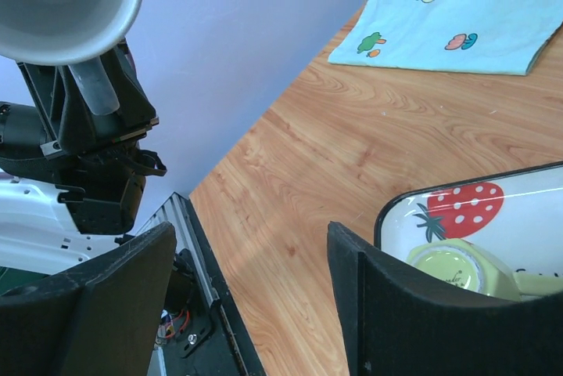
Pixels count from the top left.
<question>Checking alignment with the tray located at (518, 200): does the arm go left or right?</question>
<answer>right</answer>
<question>Compute the distance along the gripper's forward axis from the finger tips to the tray located at (518, 200). (Unit: mm) Leave out the unit.</question>
<answer>117</answer>
